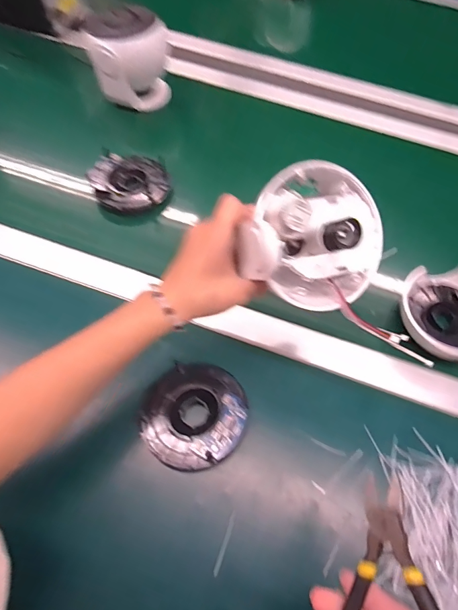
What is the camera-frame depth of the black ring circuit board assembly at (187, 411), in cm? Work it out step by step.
Edges: (192, 363), (192, 472)
True size across the view ≈ 10.9 cm
Apparent size = 472 − 363 = 109 px
Focal length ≈ 380 px
Depth = focal length × true size / apparent size = 380 × 10.9 / 109 = 38.0 cm
